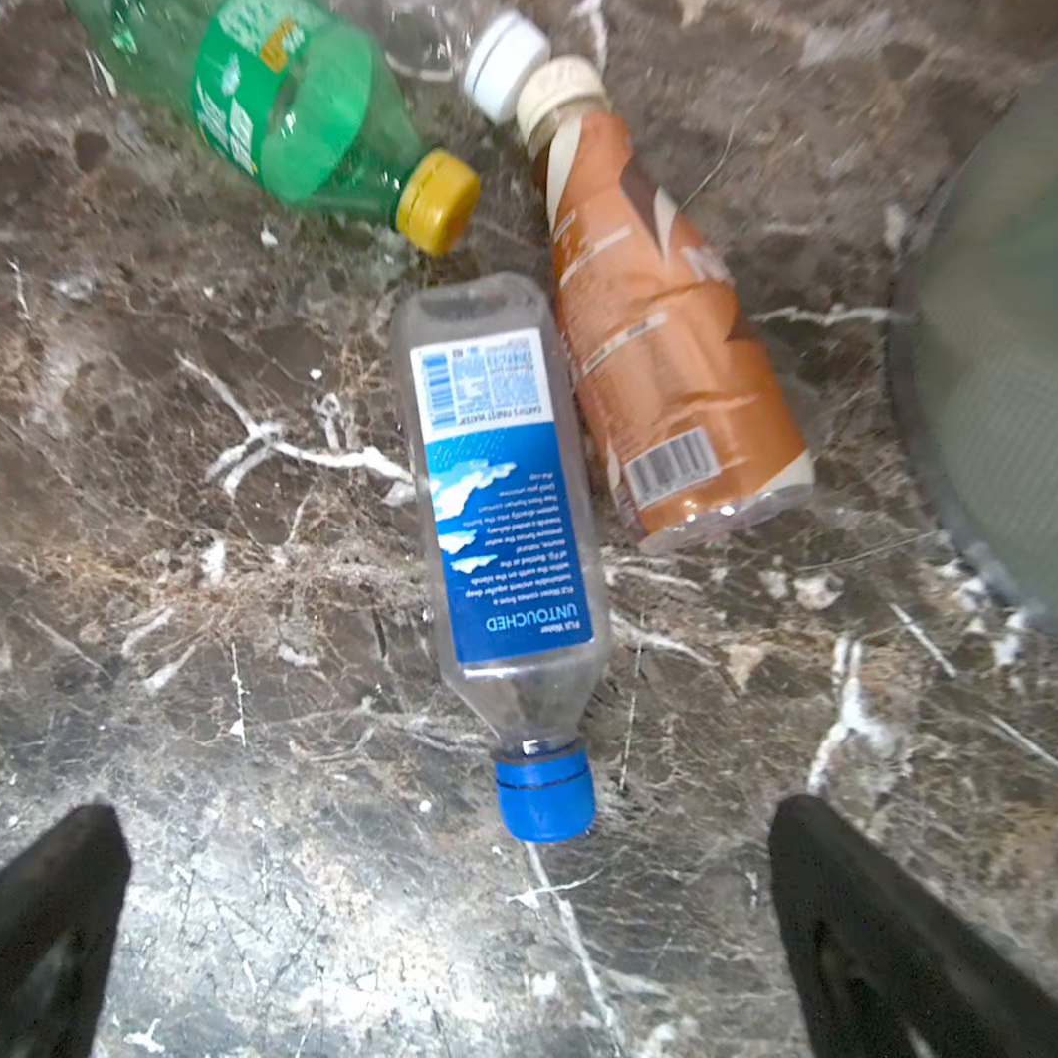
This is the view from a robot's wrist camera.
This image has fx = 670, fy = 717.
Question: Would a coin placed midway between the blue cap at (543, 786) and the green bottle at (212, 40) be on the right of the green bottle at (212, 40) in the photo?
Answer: Yes

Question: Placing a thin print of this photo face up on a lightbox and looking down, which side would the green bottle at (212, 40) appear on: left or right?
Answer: Left

